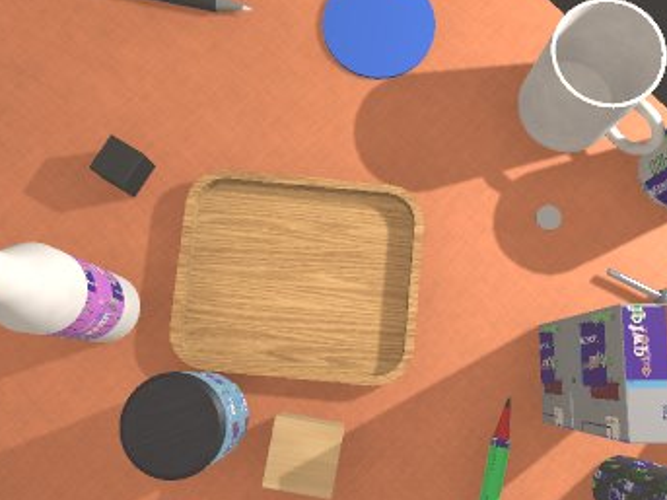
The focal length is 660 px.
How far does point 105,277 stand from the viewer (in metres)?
0.51

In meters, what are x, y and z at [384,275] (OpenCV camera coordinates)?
(0.044, 0.023, 0.572)

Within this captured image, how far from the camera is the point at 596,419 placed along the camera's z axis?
1.404ft

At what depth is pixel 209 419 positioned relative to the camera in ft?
1.47

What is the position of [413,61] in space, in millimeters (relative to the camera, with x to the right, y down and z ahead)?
(73, -170, 607)

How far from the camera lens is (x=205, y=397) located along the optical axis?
451 mm

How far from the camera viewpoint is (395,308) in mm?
566

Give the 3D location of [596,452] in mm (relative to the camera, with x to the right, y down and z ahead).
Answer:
(223, 172, 542)

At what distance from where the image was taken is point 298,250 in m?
0.58

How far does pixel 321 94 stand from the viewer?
60.8cm

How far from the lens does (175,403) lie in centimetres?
45.1

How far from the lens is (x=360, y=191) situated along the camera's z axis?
0.57 m
